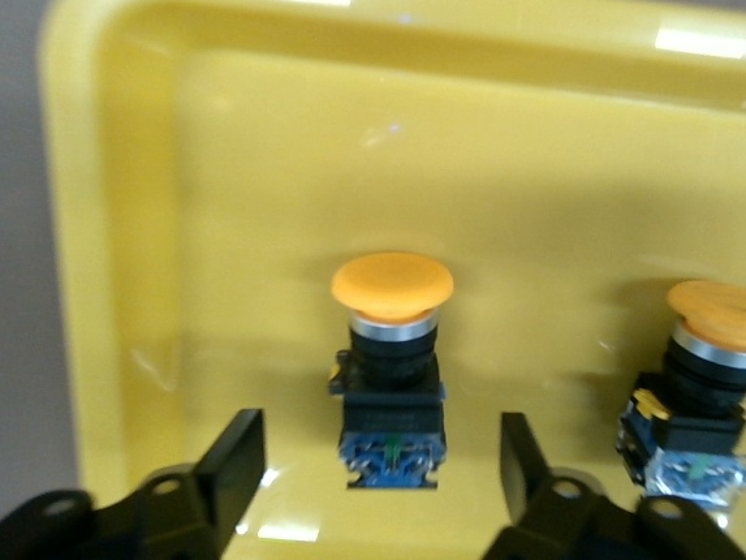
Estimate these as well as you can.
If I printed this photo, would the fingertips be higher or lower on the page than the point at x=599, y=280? lower
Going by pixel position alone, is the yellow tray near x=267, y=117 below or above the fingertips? above
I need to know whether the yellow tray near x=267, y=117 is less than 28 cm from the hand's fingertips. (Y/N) Y
